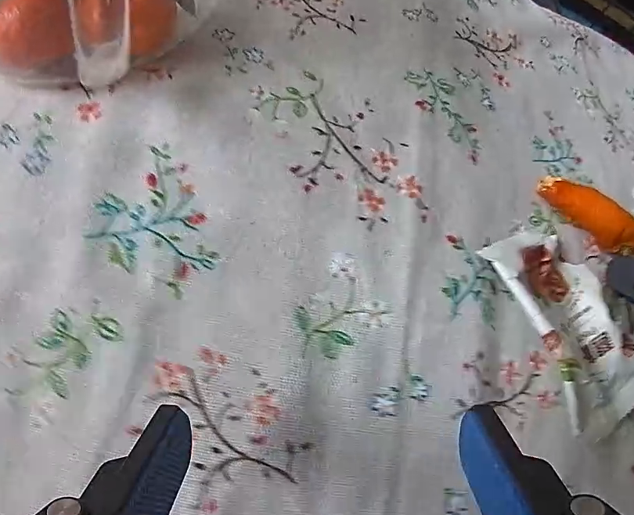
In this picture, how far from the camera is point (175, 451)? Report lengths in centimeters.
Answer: It's about 9.7 centimeters away.
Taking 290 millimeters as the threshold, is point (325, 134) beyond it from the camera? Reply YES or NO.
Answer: NO
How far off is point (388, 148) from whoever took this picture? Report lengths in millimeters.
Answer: I'd estimate 186 millimeters.
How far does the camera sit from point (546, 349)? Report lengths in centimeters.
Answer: Roughly 17.8 centimeters.
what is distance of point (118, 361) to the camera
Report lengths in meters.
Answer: 0.131 meters.
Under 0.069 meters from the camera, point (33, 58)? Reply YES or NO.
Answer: NO
